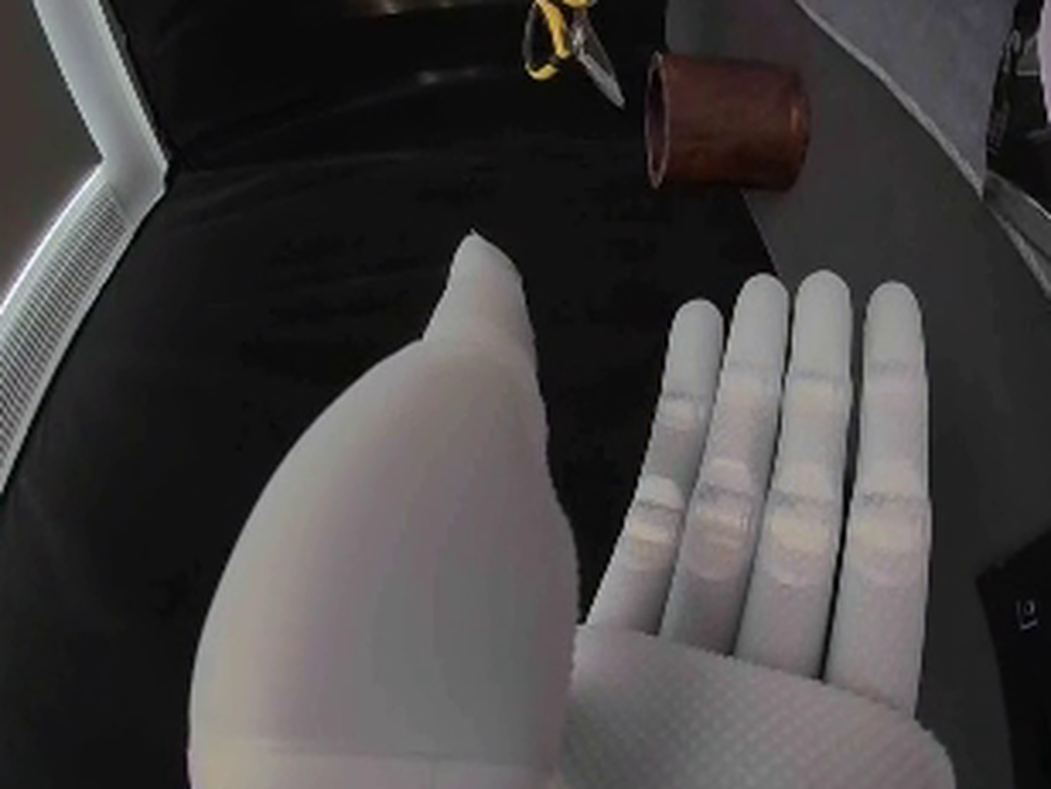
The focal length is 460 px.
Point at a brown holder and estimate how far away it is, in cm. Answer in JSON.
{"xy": [704, 117], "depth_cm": 28.5}
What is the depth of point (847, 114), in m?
0.24
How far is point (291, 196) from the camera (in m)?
1.14
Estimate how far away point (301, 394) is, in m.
0.80
